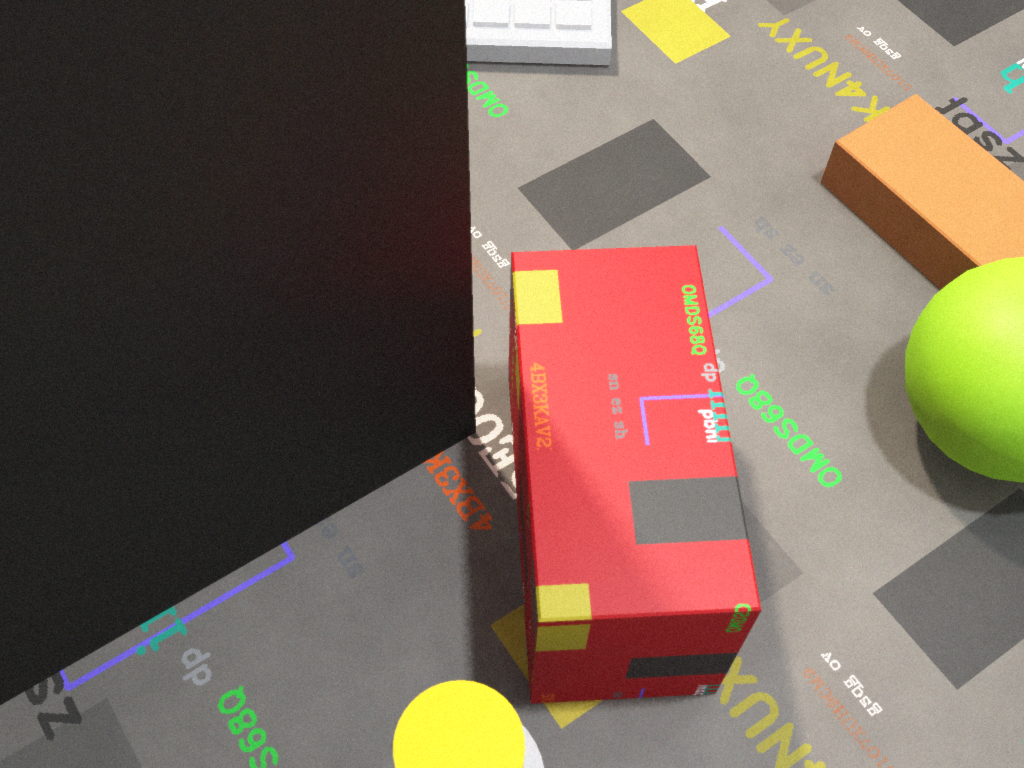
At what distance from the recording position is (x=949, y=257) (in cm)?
46.5

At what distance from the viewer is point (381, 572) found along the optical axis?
1.353 feet

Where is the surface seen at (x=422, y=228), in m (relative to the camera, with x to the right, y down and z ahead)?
(-0.025, -0.043, 0.325)

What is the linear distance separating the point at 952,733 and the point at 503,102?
320 mm

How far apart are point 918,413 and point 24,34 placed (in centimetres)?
32.1

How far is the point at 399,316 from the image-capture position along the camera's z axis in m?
0.352

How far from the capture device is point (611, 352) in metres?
0.367

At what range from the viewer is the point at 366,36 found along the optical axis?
0.259 meters

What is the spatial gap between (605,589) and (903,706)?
132 millimetres

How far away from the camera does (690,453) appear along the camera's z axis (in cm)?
34.9

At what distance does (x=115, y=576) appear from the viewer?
0.368 meters

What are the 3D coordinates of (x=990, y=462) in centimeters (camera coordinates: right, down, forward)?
(16.4, 2.7, 40.1)

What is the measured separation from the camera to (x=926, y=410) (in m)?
0.410

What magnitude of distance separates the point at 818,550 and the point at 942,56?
268 millimetres

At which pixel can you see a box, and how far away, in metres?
(929, 191), 0.473 metres

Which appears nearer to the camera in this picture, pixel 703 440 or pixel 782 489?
pixel 703 440

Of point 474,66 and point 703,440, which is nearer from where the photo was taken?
point 703,440
